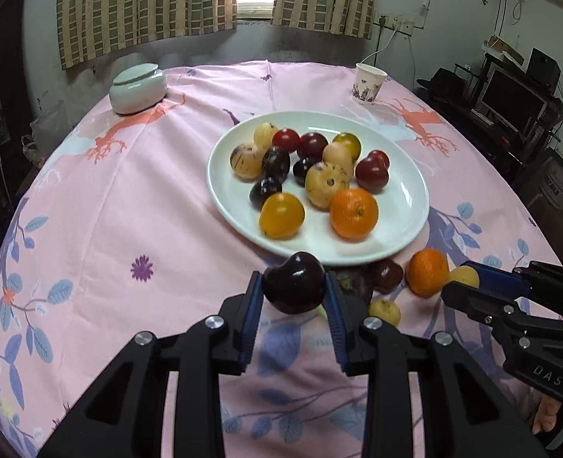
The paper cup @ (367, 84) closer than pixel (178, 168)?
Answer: No.
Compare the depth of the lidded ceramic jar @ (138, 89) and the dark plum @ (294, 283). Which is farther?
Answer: The lidded ceramic jar.
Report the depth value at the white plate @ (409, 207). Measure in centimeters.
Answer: About 24.7 cm.
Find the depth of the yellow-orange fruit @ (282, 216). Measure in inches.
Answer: About 8.0 in.
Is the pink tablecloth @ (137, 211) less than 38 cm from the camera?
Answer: Yes.
